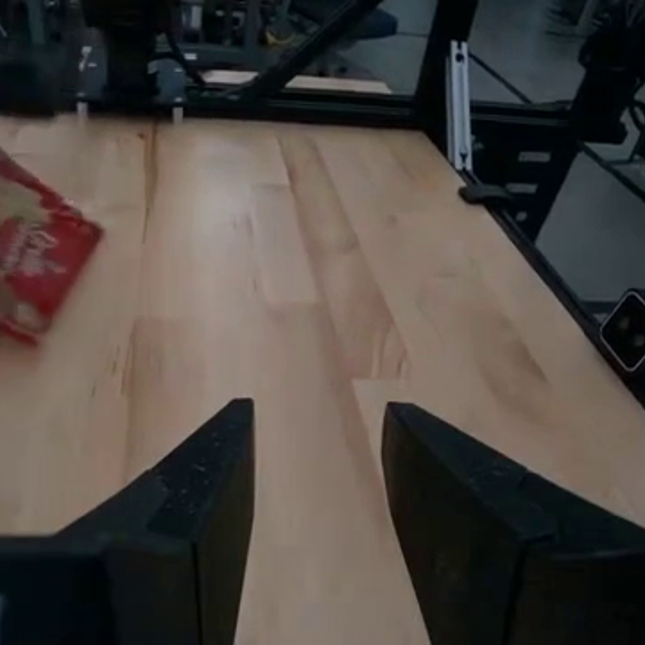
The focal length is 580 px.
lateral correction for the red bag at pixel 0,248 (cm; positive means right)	-18.6
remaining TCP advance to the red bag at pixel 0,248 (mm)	270
